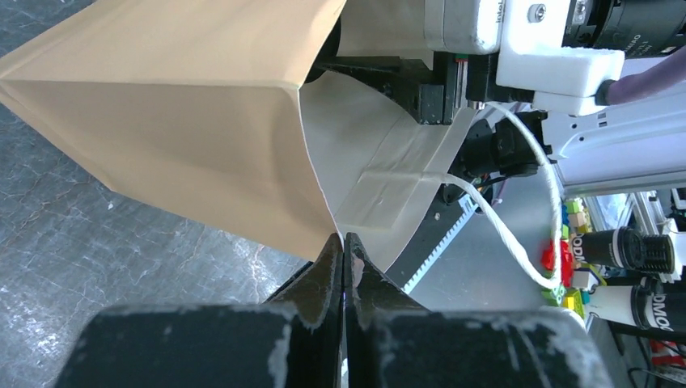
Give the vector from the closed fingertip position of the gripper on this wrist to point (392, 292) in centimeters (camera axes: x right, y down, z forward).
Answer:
(1.3, 0.5, -6.6)

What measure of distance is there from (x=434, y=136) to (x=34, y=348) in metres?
0.331

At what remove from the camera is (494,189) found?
0.635 metres

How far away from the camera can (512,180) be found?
2.276 ft

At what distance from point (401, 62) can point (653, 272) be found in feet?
2.927

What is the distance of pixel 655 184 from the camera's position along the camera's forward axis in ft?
2.261

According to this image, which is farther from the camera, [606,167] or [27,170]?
[606,167]

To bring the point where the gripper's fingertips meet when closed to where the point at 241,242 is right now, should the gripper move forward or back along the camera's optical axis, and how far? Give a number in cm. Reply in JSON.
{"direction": "forward", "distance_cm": 21.2}

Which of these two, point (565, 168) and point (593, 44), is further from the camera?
point (565, 168)

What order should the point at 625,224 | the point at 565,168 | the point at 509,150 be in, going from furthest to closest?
the point at 625,224
the point at 565,168
the point at 509,150

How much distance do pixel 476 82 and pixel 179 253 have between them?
29.2cm

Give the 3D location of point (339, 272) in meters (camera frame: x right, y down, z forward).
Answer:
(-0.003, 0.022, 0.102)

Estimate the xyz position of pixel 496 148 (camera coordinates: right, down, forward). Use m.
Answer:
(0.219, -0.069, 0.517)

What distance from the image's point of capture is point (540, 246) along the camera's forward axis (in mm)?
732

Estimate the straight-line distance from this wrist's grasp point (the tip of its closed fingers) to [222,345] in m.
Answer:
0.119

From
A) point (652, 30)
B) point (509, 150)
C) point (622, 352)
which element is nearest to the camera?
point (652, 30)

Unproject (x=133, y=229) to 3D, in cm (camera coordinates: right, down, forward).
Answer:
(-18.9, 3.0, 30.6)

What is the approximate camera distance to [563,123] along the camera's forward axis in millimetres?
450

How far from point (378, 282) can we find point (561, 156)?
462mm

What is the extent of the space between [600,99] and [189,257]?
33.2 cm

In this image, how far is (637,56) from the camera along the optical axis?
18.3cm

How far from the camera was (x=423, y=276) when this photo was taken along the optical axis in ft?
1.680

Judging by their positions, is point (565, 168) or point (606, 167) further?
point (565, 168)

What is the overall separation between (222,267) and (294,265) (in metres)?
0.079

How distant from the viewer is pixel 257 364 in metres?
0.030

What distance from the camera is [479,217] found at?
61.1 cm

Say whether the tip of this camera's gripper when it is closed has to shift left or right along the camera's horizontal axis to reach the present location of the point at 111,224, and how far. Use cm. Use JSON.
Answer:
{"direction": "left", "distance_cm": 20.2}
